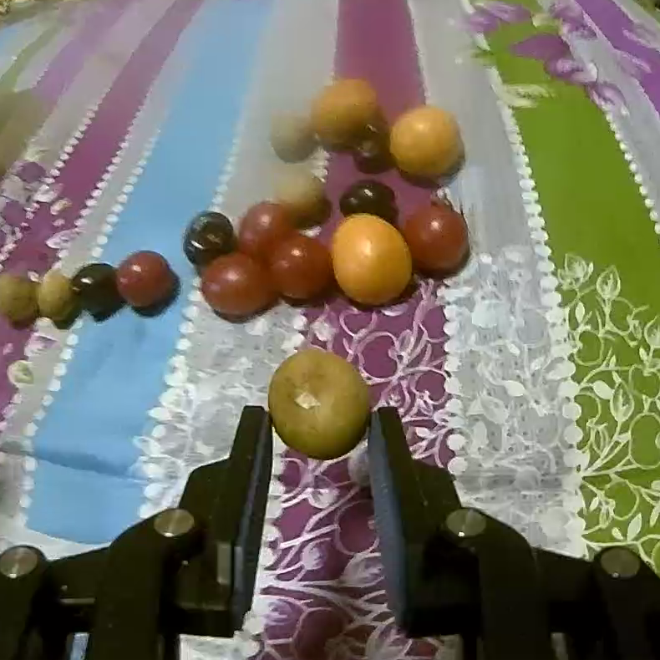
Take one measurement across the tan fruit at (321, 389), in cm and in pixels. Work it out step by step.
Real span ≈ 2.5 cm
Edges: (302, 454), (333, 353)
Span in pixels = √((333 - 302)² + (454 - 353)²) = 106 px
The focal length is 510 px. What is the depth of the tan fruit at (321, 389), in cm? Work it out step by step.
Distance = focal length × real span / span in pixels = 510 × 2.5 / 106 = 12.0 cm
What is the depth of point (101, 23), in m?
0.50
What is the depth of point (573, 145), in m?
0.25
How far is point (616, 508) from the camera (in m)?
0.15
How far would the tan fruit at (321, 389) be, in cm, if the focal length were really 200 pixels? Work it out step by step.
Distance = focal length × real span / span in pixels = 200 × 2.5 / 106 = 4.7 cm
